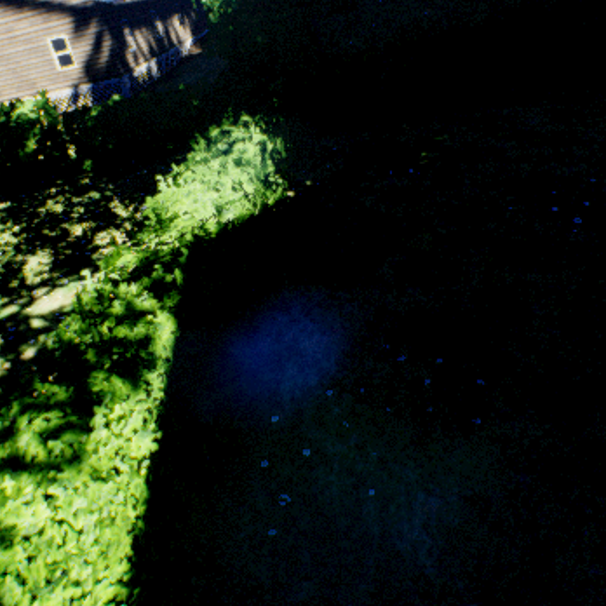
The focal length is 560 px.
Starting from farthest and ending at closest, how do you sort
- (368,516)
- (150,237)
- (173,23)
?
(173,23), (150,237), (368,516)

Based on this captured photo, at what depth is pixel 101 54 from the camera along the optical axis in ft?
83.5

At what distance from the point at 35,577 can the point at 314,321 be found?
477 cm

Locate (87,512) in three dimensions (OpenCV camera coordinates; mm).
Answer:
(-1204, 1150, 3117)

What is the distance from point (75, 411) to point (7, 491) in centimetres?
74

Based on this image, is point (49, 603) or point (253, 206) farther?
point (253, 206)

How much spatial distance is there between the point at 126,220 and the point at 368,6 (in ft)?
65.0

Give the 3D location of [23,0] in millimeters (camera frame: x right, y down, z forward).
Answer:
(-13399, -14421, 24233)

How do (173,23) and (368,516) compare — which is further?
(173,23)

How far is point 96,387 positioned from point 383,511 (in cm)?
247

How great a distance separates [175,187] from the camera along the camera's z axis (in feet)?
23.8

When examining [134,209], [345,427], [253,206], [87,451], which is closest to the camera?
[87,451]

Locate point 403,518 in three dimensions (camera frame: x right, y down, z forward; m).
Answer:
(0.75, 1.66, 4.65)

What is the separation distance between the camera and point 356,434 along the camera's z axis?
5.44 meters

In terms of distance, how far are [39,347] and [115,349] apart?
4320 millimetres

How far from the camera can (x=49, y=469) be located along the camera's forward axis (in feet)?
10.6

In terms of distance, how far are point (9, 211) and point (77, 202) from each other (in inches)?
80.5

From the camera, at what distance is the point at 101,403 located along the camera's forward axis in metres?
3.84

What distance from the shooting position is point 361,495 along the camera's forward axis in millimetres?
4877

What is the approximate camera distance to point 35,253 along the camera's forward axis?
35.7 ft

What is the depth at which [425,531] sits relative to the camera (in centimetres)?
452

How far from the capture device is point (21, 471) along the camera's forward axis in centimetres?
335

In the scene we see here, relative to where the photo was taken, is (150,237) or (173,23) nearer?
(150,237)
